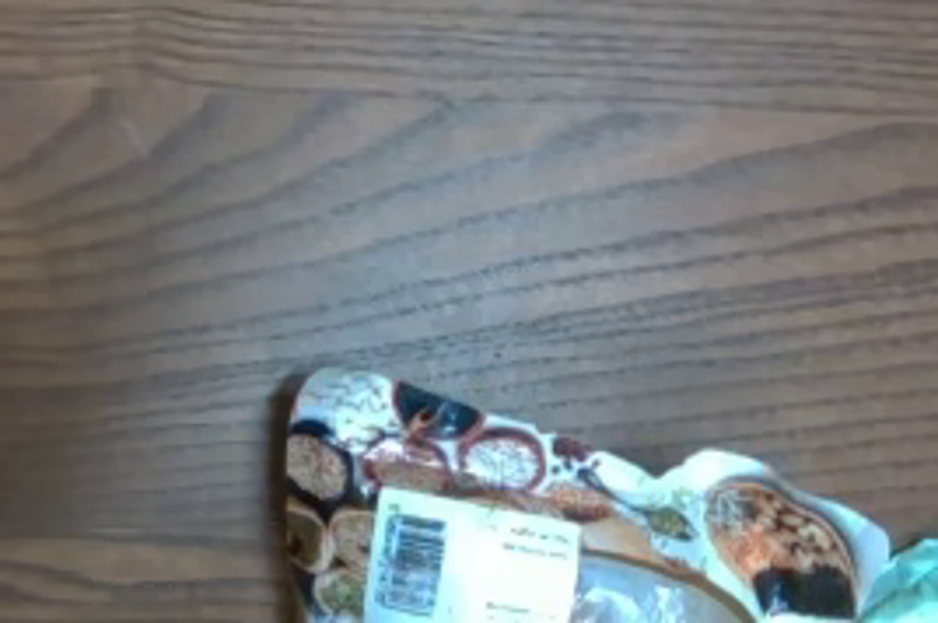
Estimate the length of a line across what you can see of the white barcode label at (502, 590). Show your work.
Real span ≈ 4.8 cm
Opposite edges: (373, 567), (573, 604)
Apparent span = √((573 - 373)² + (604 - 567)²) = 203 px
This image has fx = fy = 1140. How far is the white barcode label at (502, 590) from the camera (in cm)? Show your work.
Depth = focal length · real span / apparent span = 1140 · 4.8 / 203 = 27.0 cm
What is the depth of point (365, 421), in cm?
27.4
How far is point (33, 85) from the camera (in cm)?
30.1
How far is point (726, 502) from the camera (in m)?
0.278
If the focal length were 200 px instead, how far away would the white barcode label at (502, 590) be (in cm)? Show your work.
Depth = focal length · real span / apparent span = 200 · 4.8 / 203 = 4.7 cm
